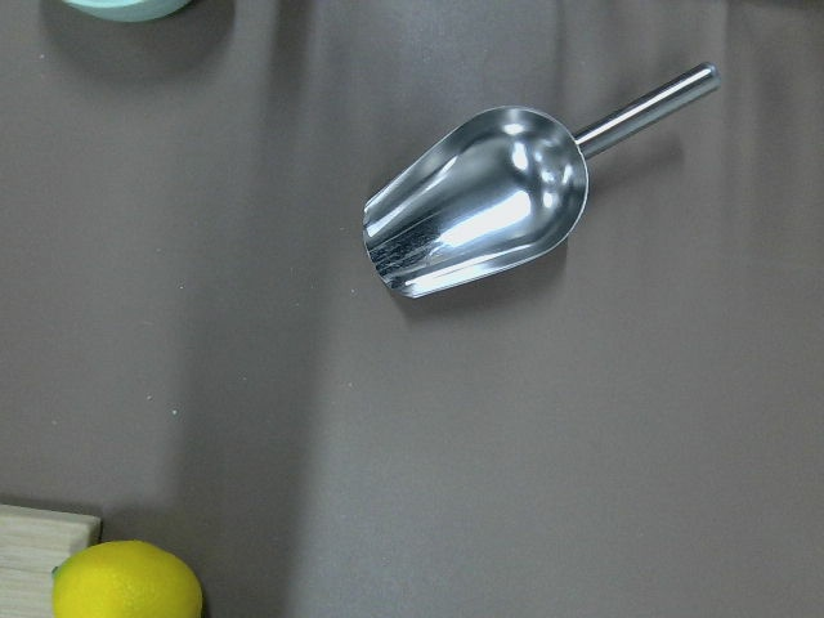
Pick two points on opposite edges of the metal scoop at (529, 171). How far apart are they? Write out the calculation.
Actual size ≈ 23.5 cm
Edges: (377, 273), (656, 87)
Apparent size = √((656 - 377)² + (273 - 87)²) = 335 px
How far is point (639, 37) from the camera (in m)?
0.418
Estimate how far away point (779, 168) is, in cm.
41.3
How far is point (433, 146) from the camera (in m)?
0.379
